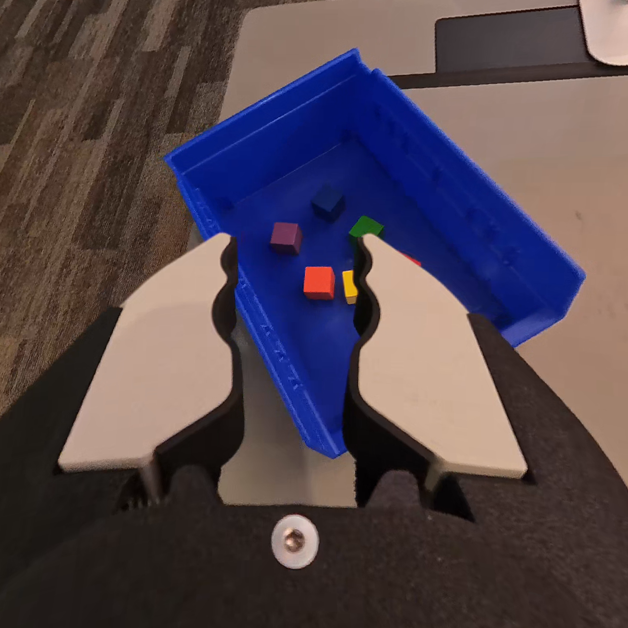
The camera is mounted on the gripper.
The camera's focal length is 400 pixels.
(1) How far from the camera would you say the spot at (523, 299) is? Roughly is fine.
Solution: 33 centimetres
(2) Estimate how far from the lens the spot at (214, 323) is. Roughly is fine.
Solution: 9 centimetres
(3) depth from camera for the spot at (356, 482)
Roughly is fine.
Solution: 35 centimetres
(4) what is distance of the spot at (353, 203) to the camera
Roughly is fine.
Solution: 42 centimetres
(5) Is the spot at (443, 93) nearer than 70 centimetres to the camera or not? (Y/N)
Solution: Y
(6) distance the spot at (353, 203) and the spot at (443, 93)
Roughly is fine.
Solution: 18 centimetres
